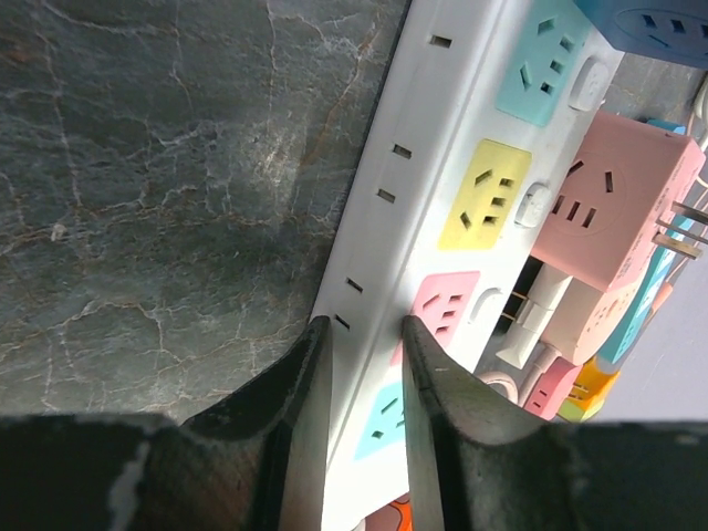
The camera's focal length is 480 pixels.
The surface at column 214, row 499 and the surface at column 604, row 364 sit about 0.57 m from each other.
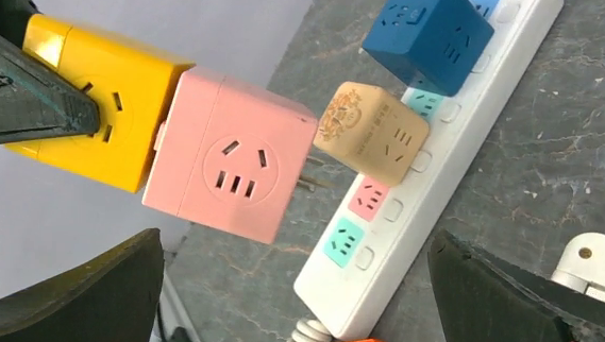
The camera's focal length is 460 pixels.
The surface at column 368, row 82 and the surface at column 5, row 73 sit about 0.37 m from each other.
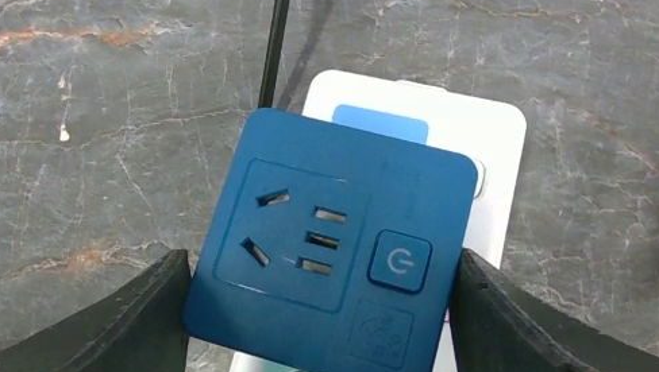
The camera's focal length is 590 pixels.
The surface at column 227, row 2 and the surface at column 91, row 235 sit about 0.12 m from each other.
